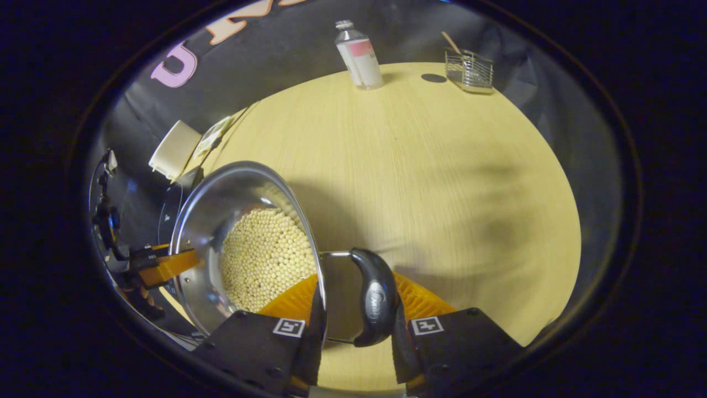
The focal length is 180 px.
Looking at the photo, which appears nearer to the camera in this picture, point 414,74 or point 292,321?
point 292,321

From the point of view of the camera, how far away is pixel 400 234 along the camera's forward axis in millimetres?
175

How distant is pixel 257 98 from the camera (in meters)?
0.416

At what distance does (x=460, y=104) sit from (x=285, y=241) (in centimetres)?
36.2

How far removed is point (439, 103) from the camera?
9.15 inches

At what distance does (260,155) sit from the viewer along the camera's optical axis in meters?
0.293

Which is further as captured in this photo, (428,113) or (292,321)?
(428,113)

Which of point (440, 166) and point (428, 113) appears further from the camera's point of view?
point (428, 113)

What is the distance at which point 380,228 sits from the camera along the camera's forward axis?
0.183 metres

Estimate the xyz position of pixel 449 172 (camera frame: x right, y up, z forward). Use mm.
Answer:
(112, 42, 185)

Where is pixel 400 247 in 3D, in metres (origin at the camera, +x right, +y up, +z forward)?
(0.047, -0.050, 0.169)

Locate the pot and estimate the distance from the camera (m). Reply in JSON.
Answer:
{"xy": [221, 199], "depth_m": 0.198}

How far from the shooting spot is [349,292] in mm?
160

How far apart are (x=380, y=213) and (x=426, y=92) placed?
27.5 cm

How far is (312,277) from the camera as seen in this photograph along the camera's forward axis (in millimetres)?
127

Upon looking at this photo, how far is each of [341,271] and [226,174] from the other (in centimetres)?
18.8

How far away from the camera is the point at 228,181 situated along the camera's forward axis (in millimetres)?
182

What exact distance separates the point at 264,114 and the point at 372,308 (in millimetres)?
495
